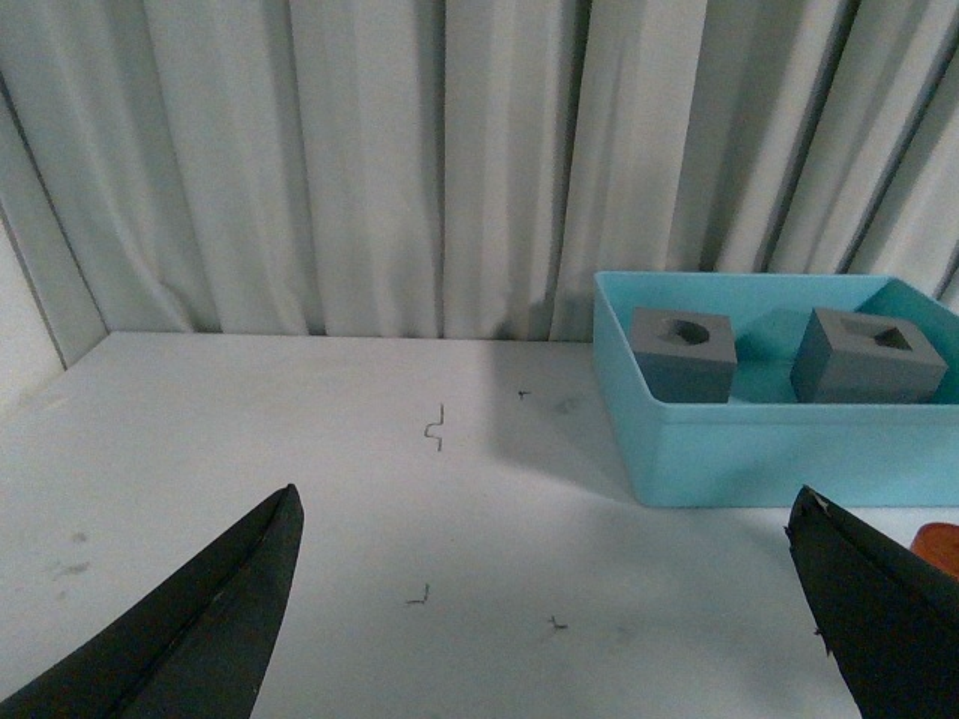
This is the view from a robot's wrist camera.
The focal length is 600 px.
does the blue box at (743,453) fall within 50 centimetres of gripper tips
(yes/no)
yes
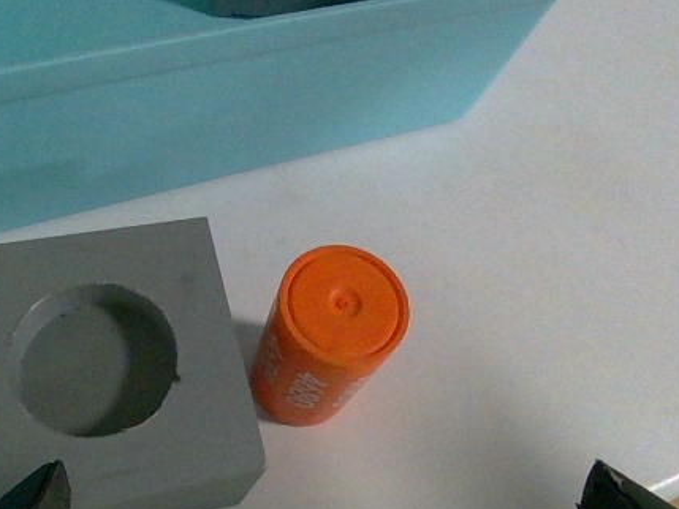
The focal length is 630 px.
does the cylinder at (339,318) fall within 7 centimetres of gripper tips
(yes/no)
no
